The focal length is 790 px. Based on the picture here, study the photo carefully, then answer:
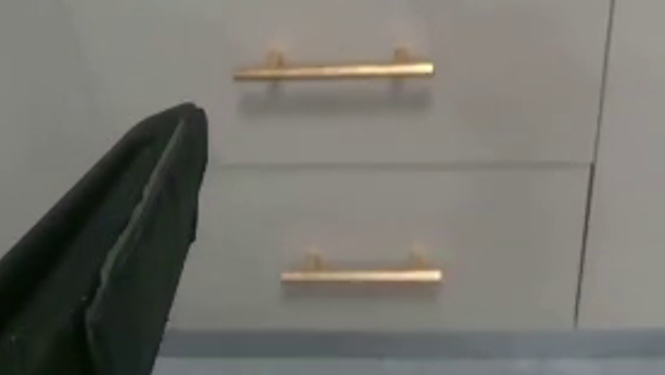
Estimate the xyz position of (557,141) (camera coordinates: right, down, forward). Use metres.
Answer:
(0.193, -0.039, 0.656)

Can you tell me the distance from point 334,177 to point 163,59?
0.582 ft

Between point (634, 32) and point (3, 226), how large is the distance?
611 mm

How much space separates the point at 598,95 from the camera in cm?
61.8

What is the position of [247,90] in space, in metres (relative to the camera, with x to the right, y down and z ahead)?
(-0.066, -0.080, 0.658)

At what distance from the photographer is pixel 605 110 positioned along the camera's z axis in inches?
24.72

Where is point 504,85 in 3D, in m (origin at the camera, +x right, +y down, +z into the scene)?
(0.139, -0.082, 0.623)

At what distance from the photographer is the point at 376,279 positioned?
0.786 metres

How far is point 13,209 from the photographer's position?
0.795m

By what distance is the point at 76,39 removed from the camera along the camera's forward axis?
0.643 m

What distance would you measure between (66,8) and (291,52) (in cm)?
17.0

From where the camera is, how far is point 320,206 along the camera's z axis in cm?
74.3

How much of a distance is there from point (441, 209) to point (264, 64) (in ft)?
0.699

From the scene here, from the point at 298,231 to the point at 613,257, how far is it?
306 millimetres

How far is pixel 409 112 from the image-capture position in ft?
2.140

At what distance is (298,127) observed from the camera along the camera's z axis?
2.221 ft

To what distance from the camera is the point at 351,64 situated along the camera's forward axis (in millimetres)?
627

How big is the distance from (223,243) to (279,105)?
7.36 inches
